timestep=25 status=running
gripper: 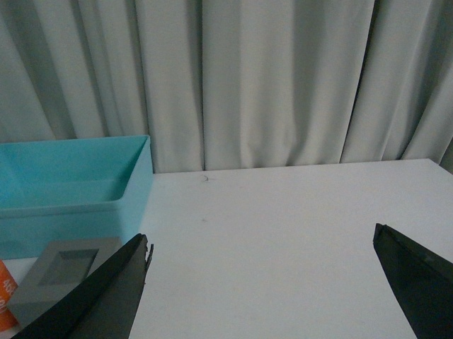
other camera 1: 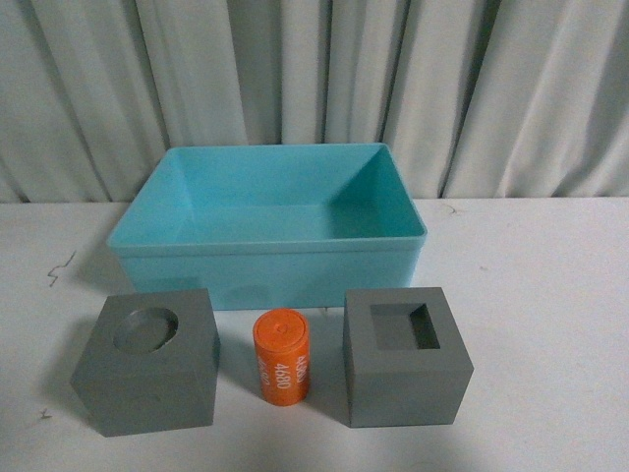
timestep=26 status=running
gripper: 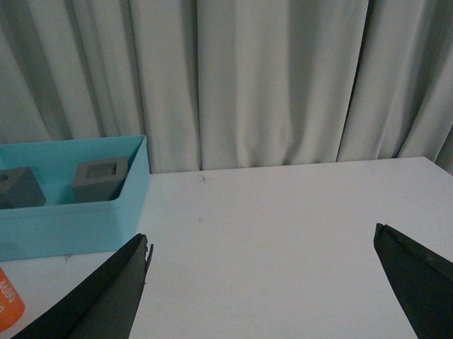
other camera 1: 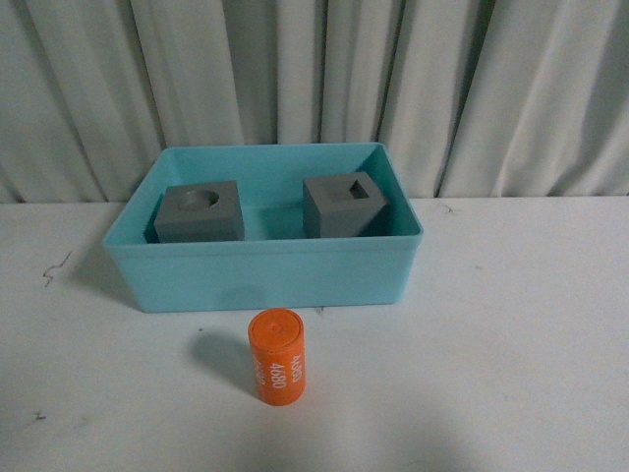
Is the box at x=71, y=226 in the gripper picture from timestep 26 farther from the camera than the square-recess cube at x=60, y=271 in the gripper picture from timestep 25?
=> Yes
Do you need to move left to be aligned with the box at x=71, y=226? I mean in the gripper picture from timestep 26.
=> Yes
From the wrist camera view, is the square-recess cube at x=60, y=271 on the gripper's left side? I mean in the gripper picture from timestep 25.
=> Yes
